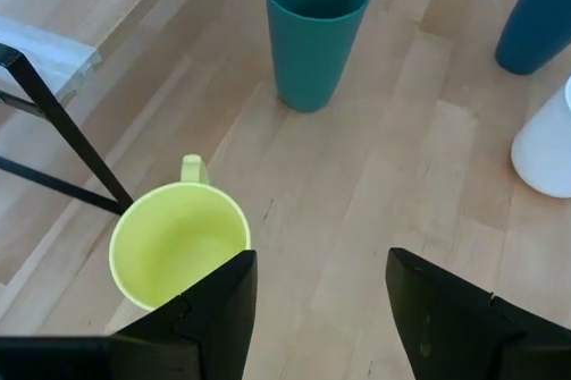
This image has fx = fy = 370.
How far forward must the end effector still travel before its fingertips come level with the handle at <193, 174>, in cm? 15.7 centimeters
How much more forward travel do the fingers need to be level with the teal-green cup at <315, 24>, in cm? 20.6 centimeters
How much lateral travel brings the tool tip in line with the handle at <193, 174>, in cm? 7.3 centimeters left
